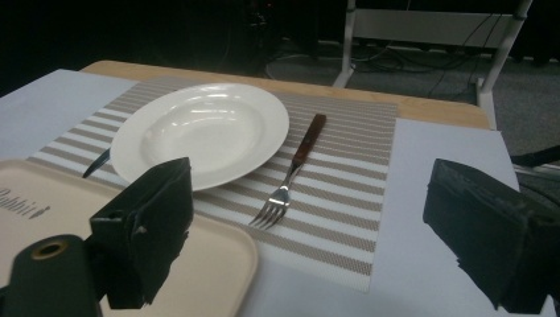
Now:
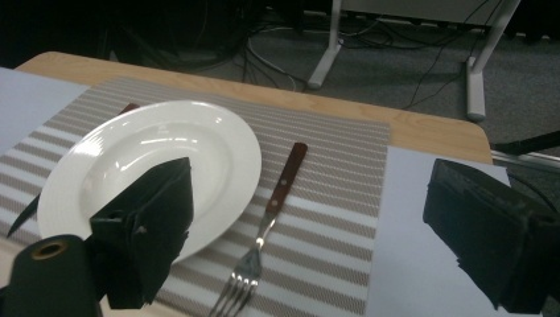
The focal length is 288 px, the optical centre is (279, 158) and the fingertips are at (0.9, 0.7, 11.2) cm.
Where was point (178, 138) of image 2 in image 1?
[220, 110]
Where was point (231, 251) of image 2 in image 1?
[264, 189]
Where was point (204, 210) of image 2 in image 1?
[240, 158]
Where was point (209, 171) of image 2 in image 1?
[244, 133]
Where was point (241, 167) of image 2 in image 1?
[271, 128]
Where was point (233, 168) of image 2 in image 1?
[265, 129]
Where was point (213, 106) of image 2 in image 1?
[247, 86]
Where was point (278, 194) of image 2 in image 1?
[302, 149]
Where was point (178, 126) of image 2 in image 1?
[220, 101]
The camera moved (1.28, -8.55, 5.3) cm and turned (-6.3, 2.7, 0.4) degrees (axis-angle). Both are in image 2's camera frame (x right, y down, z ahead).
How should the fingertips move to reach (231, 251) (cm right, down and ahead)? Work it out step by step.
Match in image 1: (264, 189)
Lens distortion: small
Corrected for the turn = (264, 189) rotated by (6.3, -2.7, -0.4) degrees = (251, 157)
Shift in y = 157 - 251 = -94 px
Pixels from centre = 157 - 158 = -1 px
Depth = (focal length · move down - pixels from centre · move ahead) / shift = (288 · (-8.55) - (-1) · 5.3) / (-94) = (-2462.4 - (-5.3)) / (-94) = -2457.1 / (-94) = 26.1 cm
Right of the camera = (x - centre x) · depth / focal length = (231 - 279) · 26.1 / 288 = -4.4 cm
Down from the camera = (y - centre y) · depth / focal length = (251 - 158) · 26.1 / 288 = 8.4 cm
Offset = (right, down, depth) - fingertips = (-4.4, 8.4, 26.1) - (0.9, 0.7, 11.2) = (-5.3, 7.7, 14.9) cm
Between the fingers? no
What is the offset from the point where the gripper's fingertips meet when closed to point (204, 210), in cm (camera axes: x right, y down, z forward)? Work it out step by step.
Match in image 1: (240, 158)
Lens distortion: small
Corrected for the turn = (240, 158) rotated by (6.3, -2.7, -0.4) degrees = (226, 126)
Shift in y = 126 - 210 = -84 px
Pixels from centre = 126 - 158 = -32 px
Depth = (focal length · move down - pixels from centre · move ahead) / shift = (288 · (-8.55) - (-32) · 5.3) / (-84) = (-2462.4 - (-169.6)) / (-84) = -2292.8 / (-84) = 27.3 cm
Right of the camera = (x - centre x) · depth / focal length = (204 - 279) · 27.3 / 288 = -7.1 cm
Down from the camera = (y - centre y) · depth / focal length = (210 - 158) · 27.3 / 288 = 4.9 cm
Offset = (right, down, depth) - fingertips = (-7.1, 4.9, 27.3) - (0.9, 0.7, 11.2) = (-8.0, 4.2, 16.1) cm
Between the fingers? no
